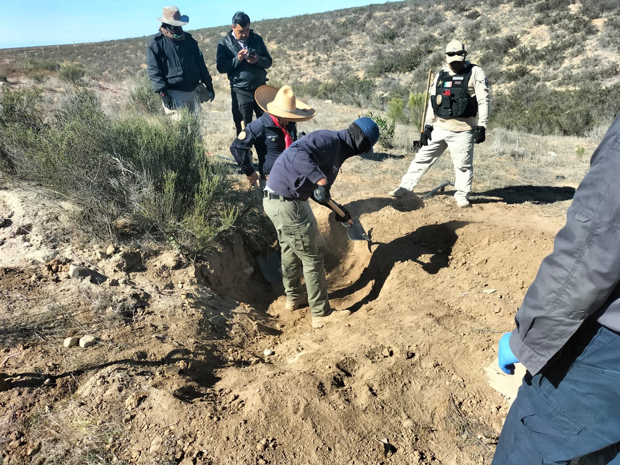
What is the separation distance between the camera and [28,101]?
4.88 meters

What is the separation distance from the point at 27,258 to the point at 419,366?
11.2ft

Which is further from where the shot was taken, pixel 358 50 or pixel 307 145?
pixel 358 50

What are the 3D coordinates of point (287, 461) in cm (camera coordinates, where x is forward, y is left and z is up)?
(209, 12, -117)

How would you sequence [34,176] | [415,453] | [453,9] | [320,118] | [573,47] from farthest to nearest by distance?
[453,9] → [573,47] → [320,118] → [34,176] → [415,453]

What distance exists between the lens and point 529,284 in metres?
3.93

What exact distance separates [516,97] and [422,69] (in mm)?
6239

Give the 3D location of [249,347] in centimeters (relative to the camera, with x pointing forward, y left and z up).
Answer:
(346, 51, -98)

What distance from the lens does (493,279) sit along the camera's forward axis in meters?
4.07

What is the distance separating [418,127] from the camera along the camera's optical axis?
10.7 meters

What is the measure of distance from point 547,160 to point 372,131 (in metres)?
6.05

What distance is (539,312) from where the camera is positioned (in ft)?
4.52

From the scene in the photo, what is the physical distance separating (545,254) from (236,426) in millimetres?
3502

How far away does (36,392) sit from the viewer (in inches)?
92.6

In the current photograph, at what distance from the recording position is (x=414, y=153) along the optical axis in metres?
8.45

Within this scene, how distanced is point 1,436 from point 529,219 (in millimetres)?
5407

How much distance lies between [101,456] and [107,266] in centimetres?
201

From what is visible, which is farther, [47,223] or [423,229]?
[423,229]

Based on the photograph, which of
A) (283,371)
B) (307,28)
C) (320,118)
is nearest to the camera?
(283,371)

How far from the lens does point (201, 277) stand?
4027mm

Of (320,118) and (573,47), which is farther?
(573,47)

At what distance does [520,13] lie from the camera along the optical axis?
21781 mm

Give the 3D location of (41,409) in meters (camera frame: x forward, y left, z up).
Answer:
(2.25, 1.48, -0.97)
